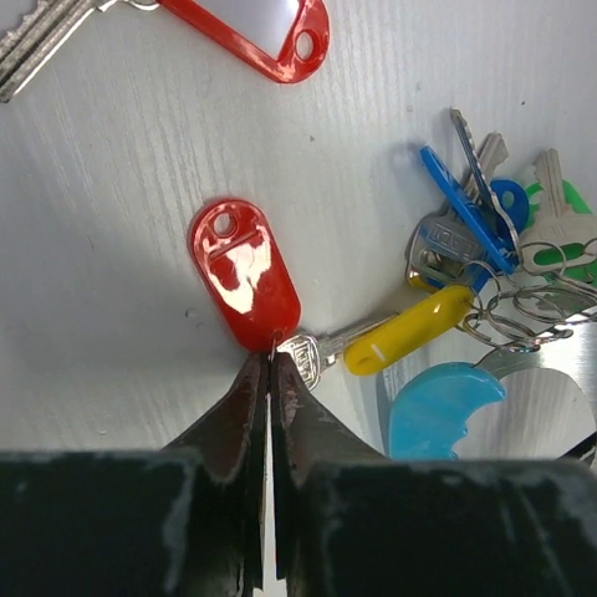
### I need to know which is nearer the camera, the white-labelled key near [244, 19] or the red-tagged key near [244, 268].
the white-labelled key

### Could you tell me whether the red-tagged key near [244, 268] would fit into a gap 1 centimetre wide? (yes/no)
no

